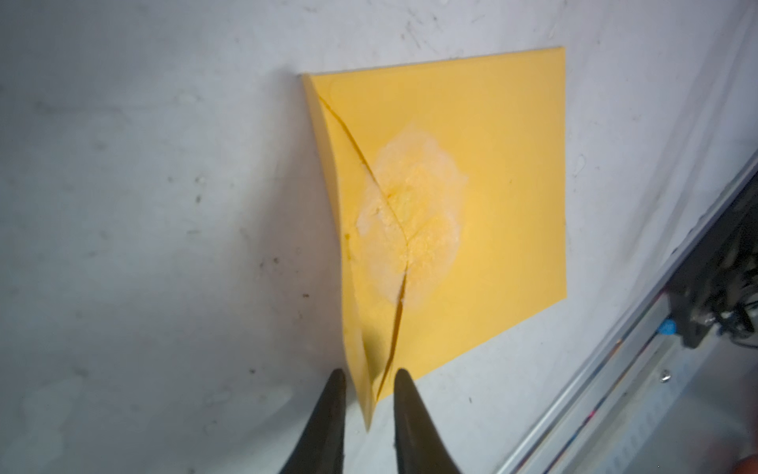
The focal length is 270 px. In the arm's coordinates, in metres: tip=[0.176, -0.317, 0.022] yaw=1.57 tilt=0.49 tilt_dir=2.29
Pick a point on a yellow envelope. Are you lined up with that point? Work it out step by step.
Yellow envelope: at (440, 139)
Going straight down, the gripper lands at: (369, 376)
Offset right in the image ≈ 0.027 m
Offset up in the image ≈ 0.080 m
Image right, in the arm's axes = (cos(yaw), sin(yaw)) = (cos(1.57), sin(1.57)) = (0.001, 1.000)
Image up, in the arm's axes = (-sin(yaw), cos(yaw)) = (-1.000, 0.001)
Move = offset right * image right + offset up * image up = 0.027 * (0.001, 1.000) + 0.080 * (-1.000, 0.001) = (-0.080, 0.027) m
Goal = tip + move = (0.176, -0.317) + (-0.080, 0.027) = (0.096, -0.290) m
Length of the move = sqrt((-0.080)^2 + 0.027^2) = 0.084 m
Lined up (within 0.02 m)? 0.084 >= 0.02, so no
